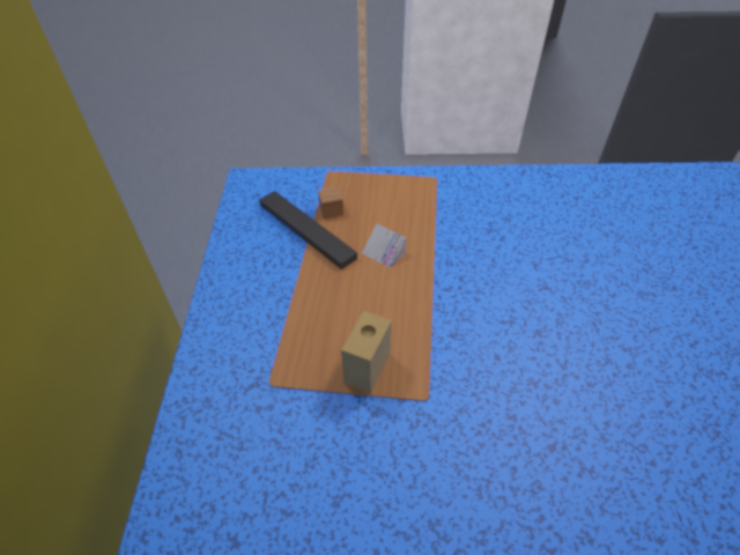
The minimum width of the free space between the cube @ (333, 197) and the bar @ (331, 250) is 2 centimeters.
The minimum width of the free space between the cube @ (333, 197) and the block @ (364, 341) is 26 centimeters.
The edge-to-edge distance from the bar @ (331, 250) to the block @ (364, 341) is 14 centimeters.
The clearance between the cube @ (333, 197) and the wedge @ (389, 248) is 8 centimeters.
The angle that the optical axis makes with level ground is 48°.
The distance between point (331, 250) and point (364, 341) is 22 centimeters.
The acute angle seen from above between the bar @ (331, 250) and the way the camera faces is 43°.
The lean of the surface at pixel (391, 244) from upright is 51°.
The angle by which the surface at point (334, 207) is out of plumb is 1°.
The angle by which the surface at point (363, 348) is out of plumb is 90°.
